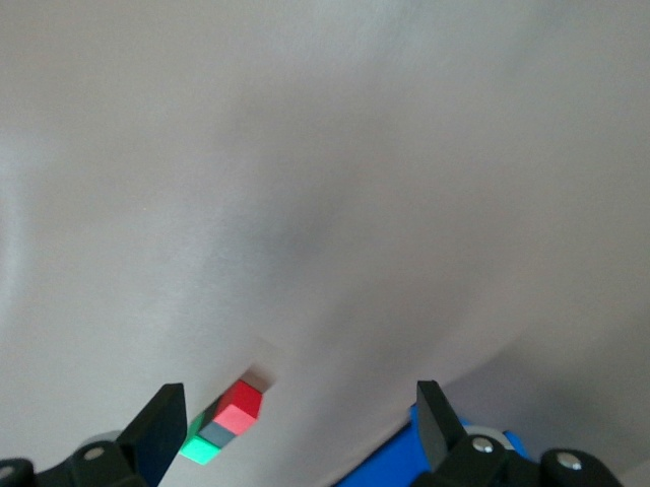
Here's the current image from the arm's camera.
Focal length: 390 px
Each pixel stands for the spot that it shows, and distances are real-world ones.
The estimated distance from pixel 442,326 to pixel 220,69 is 31 centimeters.
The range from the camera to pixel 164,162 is 33 centimeters.
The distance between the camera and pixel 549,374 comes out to 43 centimeters.
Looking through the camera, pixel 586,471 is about 9 centimeters away.
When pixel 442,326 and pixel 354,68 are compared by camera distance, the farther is pixel 442,326.
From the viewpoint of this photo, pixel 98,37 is 29 centimeters away.
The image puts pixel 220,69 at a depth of 30 centimeters.
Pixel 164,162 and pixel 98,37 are 10 centimeters apart.
